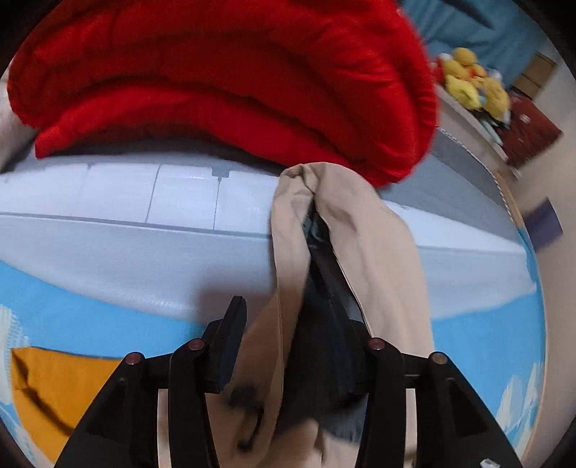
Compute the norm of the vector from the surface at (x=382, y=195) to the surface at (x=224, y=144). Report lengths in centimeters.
Approximately 21.2 centimeters.
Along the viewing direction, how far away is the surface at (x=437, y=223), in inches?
Approximately 11.2 inches.
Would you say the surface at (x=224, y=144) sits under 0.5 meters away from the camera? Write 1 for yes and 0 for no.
1
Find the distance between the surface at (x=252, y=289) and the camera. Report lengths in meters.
Approximately 0.180 meters.
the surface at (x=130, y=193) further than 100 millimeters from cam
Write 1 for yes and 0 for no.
1
